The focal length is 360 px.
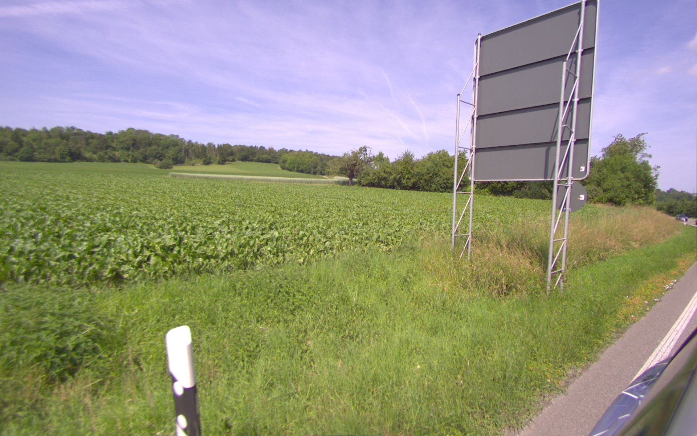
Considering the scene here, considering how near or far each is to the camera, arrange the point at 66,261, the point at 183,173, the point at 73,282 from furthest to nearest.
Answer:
the point at 183,173, the point at 66,261, the point at 73,282

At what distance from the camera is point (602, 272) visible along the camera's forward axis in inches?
326

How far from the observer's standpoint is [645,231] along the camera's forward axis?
1770cm

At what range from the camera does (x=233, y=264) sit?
6337 mm

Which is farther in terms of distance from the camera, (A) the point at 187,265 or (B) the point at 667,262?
(B) the point at 667,262

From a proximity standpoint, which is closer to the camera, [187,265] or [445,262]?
[187,265]

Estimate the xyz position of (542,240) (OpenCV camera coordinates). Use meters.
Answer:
(5.28, 0.68, 9.60)

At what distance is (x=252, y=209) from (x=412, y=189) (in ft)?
138

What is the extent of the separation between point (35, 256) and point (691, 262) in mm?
16747

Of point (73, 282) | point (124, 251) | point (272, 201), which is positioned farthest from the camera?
point (272, 201)

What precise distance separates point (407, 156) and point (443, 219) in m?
44.6

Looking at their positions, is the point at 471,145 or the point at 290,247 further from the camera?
the point at 471,145

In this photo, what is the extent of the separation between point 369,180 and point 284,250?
5815 cm

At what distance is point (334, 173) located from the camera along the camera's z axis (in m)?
71.1

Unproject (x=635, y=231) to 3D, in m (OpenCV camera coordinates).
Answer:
(14.32, 0.84, 17.71)

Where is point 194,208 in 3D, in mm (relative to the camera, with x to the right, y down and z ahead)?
(-7153, -262, 17221)

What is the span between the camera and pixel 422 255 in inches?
301

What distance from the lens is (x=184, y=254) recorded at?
631 cm

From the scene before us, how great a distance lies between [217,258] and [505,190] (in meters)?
55.3

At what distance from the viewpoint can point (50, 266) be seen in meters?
4.97

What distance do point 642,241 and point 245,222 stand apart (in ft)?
60.8

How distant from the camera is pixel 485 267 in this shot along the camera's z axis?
6385 millimetres

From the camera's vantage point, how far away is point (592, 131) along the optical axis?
22.3 ft
